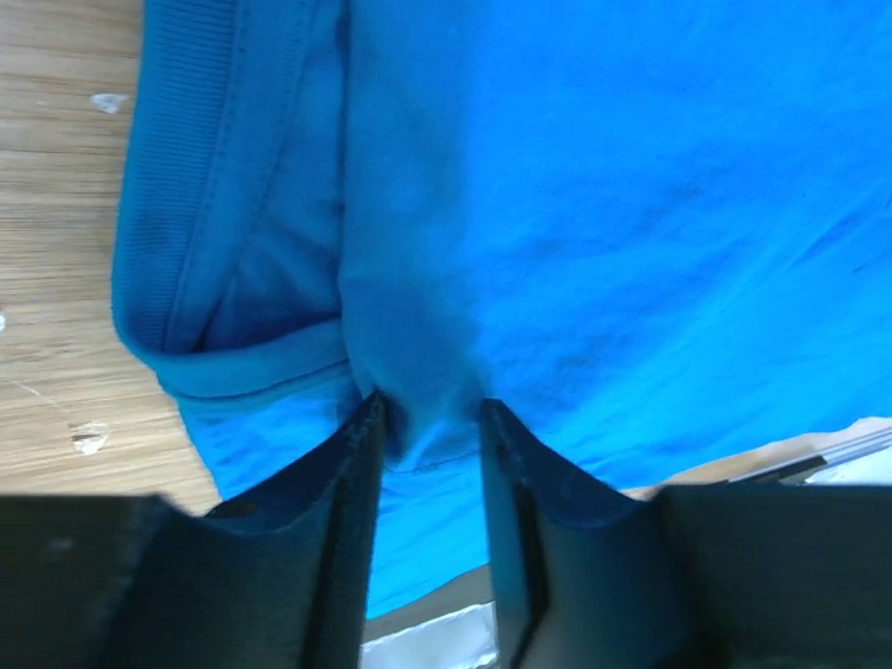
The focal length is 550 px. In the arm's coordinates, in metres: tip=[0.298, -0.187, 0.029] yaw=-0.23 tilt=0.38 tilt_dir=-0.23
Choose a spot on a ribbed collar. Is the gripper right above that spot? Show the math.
Ribbed collar: at (181, 237)
Where the gripper would land: (430, 393)
Error right in the image ~ -0.045 m
Error up in the image ~ 0.059 m
Image right, in the arm's axes = (cos(yaw), sin(yaw)) = (cos(-0.23), sin(-0.23)) = (0.974, -0.228)
Image up, in the arm's axes = (-sin(yaw), cos(yaw)) = (0.228, 0.974)
Move = error right * image right + error up * image up = -0.045 * (0.974, -0.228) + 0.059 * (0.228, 0.974) = (-0.030, 0.068) m
New position = tip + move = (0.298, -0.187) + (-0.030, 0.068) = (0.268, -0.119) m
Length of the move = sqrt((-0.030)**2 + 0.068**2) = 0.074 m
Lined up (within 0.02 m)? 0.074 >= 0.02, so no
